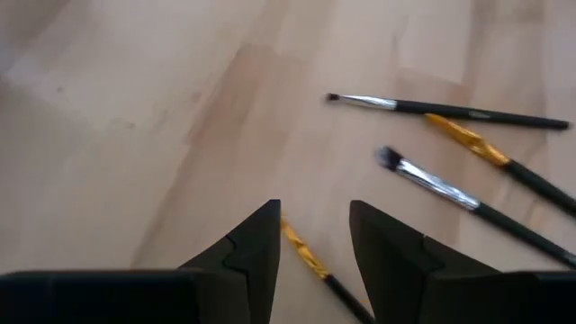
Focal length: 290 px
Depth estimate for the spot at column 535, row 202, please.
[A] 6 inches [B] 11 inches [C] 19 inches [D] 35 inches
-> [A] 6 inches
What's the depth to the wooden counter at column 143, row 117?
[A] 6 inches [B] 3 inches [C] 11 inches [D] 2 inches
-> [A] 6 inches
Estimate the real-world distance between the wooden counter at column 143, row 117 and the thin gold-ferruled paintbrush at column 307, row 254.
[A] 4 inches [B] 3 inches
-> [A] 4 inches
